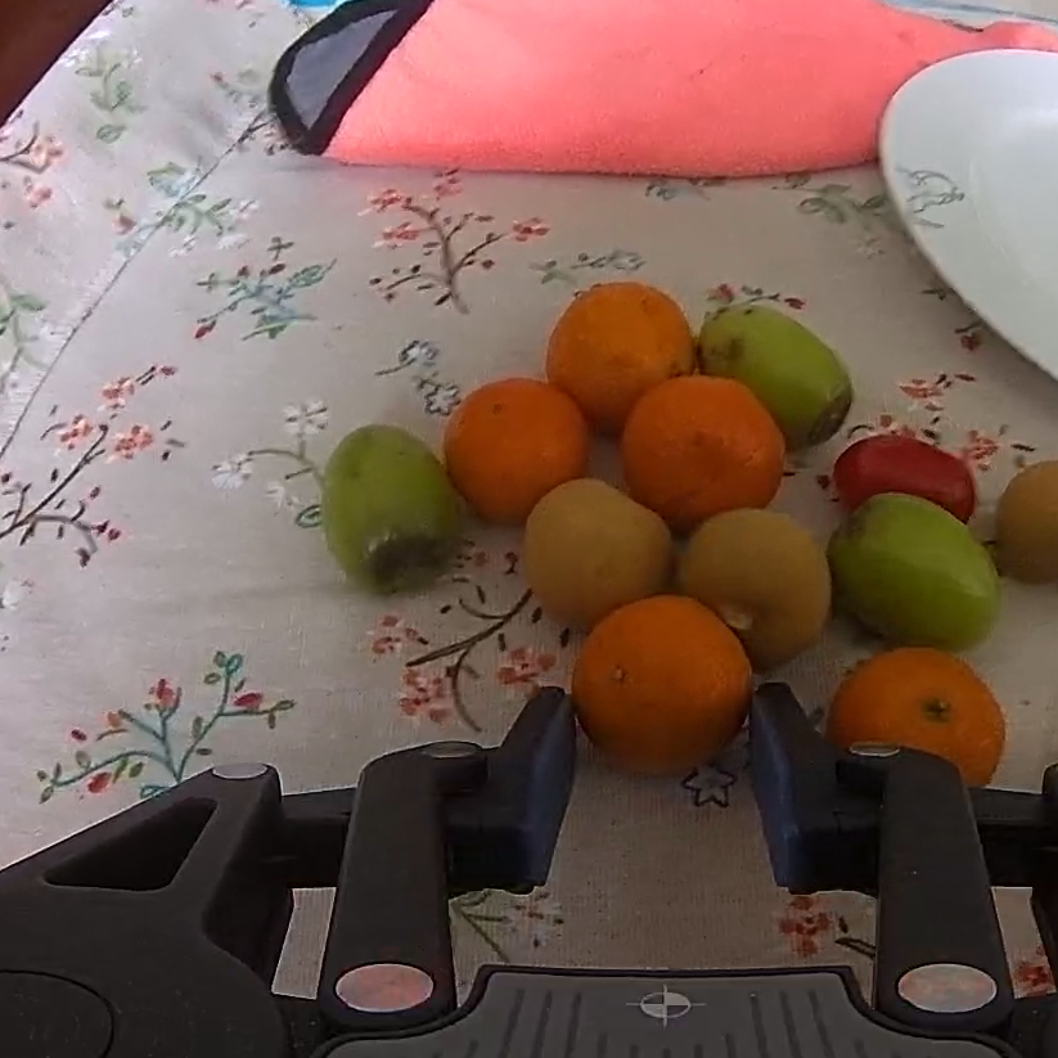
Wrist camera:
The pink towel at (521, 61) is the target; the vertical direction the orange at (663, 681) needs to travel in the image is up.
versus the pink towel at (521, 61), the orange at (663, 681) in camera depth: closer
